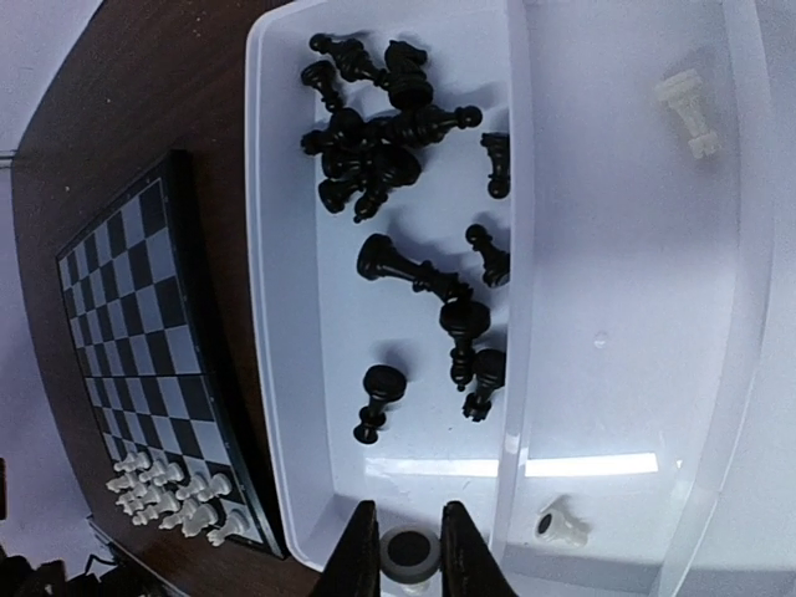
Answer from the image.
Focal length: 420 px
What's the depth of the white pawn near (236, 525) in this frame?
A) 5.0 in
B) 9.9 in
C) 2.5 in
D) 19.6 in
Answer: B) 9.9 in
What's the depth of the white moulded tray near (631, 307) in this frame?
A) 1.5 in
B) 10.2 in
C) 2.9 in
D) 5.4 in
Answer: D) 5.4 in
How far sideways must you move the gripper to be aligned with the white pawn near (236, 525)?
A) 4.7 in to the left
B) 4.7 in to the right
Answer: A) 4.7 in to the left
How far should the hand move laterally to line up with the white moulded tray?
A) 3.2 in to the left
B) 3.2 in to the right
Answer: B) 3.2 in to the right
Homework: given the wrist camera view, must the robot's hand move up or down to point directly at the white moulded tray?
A) down
B) up
Answer: B) up
